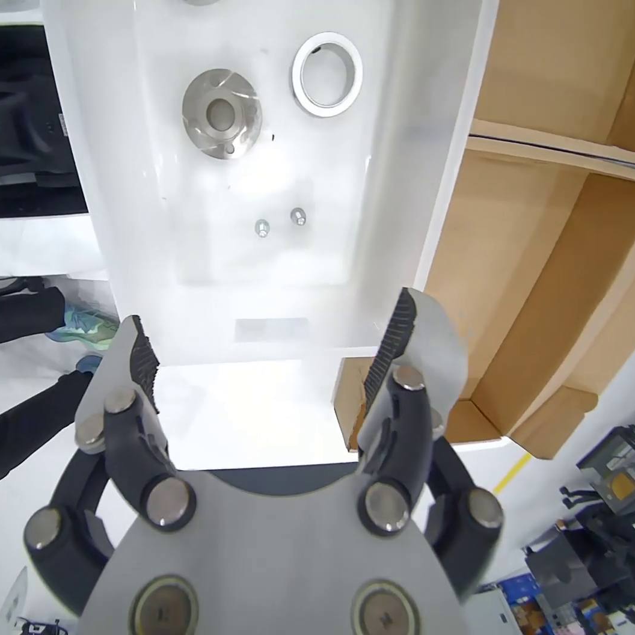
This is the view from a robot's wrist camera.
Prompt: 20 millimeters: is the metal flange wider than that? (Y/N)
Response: Y

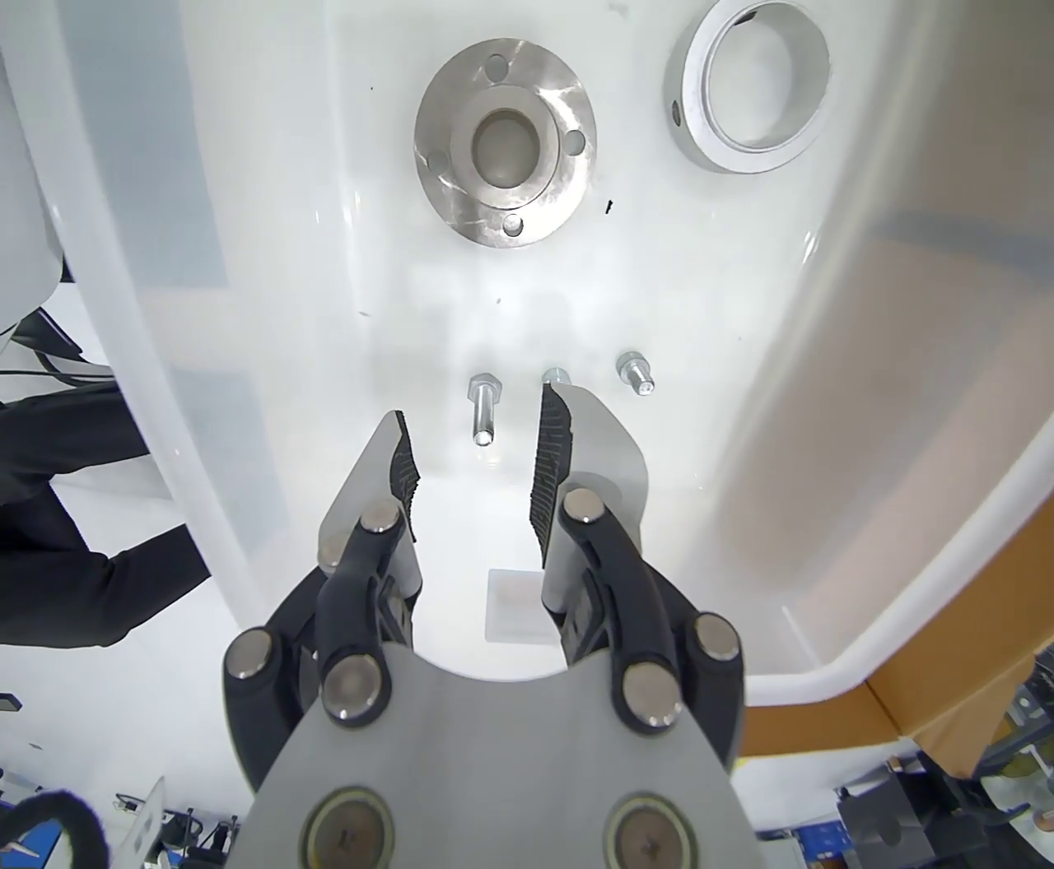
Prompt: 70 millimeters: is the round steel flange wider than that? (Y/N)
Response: N

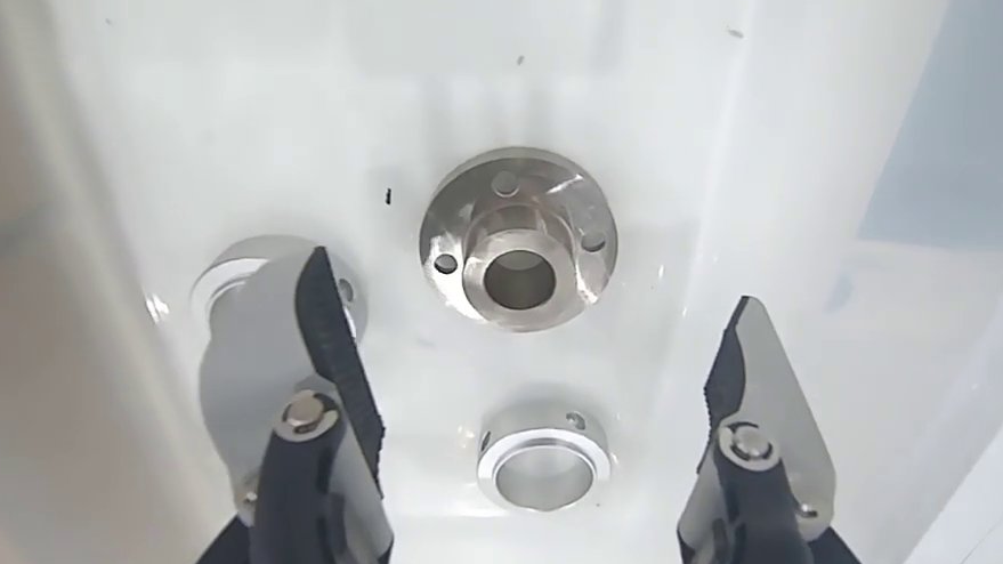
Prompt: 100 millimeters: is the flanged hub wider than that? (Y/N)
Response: N

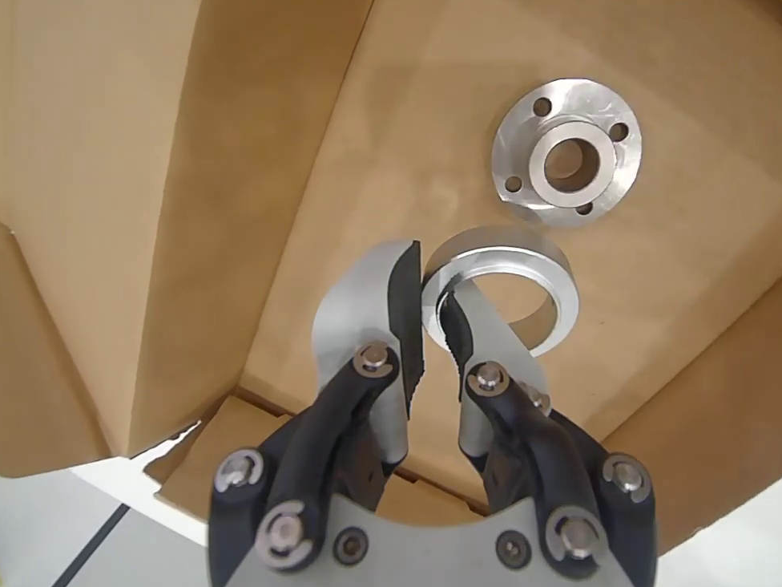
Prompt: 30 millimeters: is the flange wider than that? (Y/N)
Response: Y

